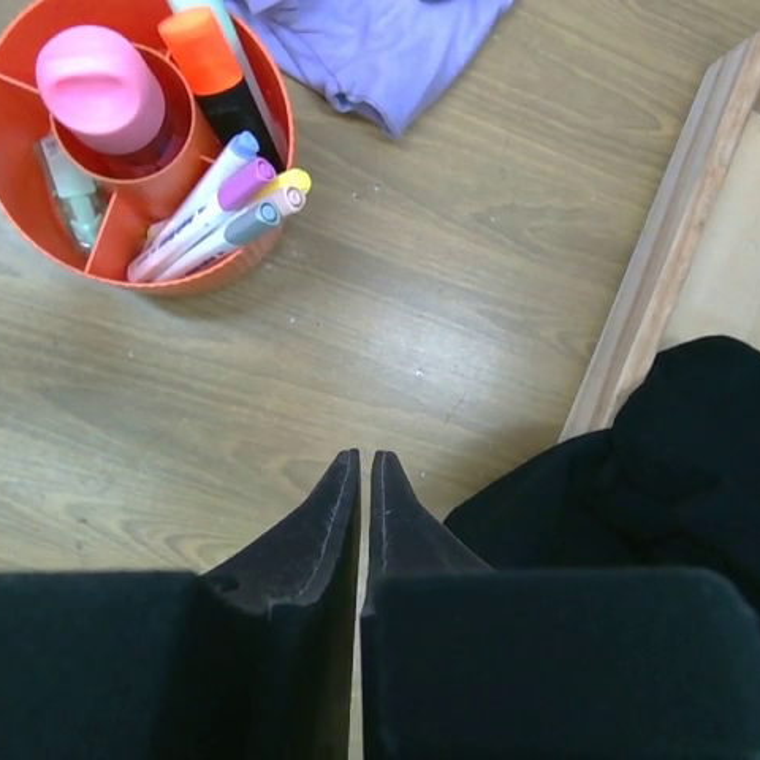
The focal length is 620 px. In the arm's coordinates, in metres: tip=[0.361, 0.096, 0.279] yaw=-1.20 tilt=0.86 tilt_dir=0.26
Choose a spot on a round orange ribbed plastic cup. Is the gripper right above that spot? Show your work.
Round orange ribbed plastic cup: pixel (13, 119)
Where the gripper would land: (334, 406)
Offset right in the picture ≈ -0.163 m
Offset up in the picture ≈ 0.152 m
Picture right, in the arm's axes = (cos(yaw), sin(yaw)) = (cos(-1.20), sin(-1.20)) = (0.362, -0.932)
Picture up, in the arm's axes = (-sin(yaw), cos(yaw)) = (0.932, 0.362)
Move = offset right × picture right + offset up × picture up = -0.163 × (0.362, -0.932) + 0.152 × (0.932, 0.362) = (0.083, 0.207) m
Goal = tip + move = (0.361, 0.096) + (0.083, 0.207) = (0.444, 0.303) m
Distance to move = √(0.083² + 0.207²) = 0.223 m
Lined up (within 0.02 m)? 0.223 ≥ 0.02, so no
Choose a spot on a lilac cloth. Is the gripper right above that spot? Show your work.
Lilac cloth: pixel (382, 59)
Where the gripper would land: (334, 406)
Offset right in the picture ≈ 0.029 m
Offset up in the picture ≈ 0.208 m
Picture right, in the arm's axes = (cos(yaw), sin(yaw)) = (cos(-1.20), sin(-1.20)) = (0.362, -0.932)
Picture up, in the arm's axes = (-sin(yaw), cos(yaw)) = (0.932, 0.362)
Move = offset right × picture right + offset up × picture up = 0.029 × (0.362, -0.932) + 0.208 × (0.932, 0.362) = (0.204, 0.048) m
Goal = tip + move = (0.361, 0.096) + (0.204, 0.048) = (0.565, 0.144) m
Distance to move = √(0.204² + 0.048²) = 0.210 m
Lined up (within 0.02 m)? 0.210 ≥ 0.02, so no
